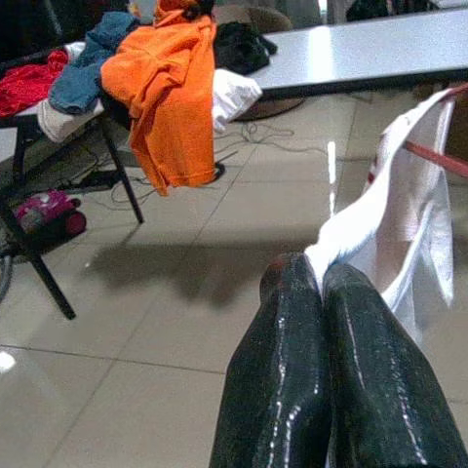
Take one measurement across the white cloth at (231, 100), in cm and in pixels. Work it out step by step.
True size: about 8.2 cm
Endpoints: (214, 100), (255, 100)
Apparent size = 255 - 214 = 41 px
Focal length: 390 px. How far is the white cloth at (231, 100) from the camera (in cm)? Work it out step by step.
Distance from the camera = focal length * true size / apparent size = 390 * 8.2 / 41 = 78.0 cm
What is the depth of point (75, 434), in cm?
96.0
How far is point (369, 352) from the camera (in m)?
0.063
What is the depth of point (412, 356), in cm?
6.3
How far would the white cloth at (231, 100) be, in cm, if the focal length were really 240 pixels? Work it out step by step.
Distance from the camera = focal length * true size / apparent size = 240 * 8.2 / 41 = 48.0 cm
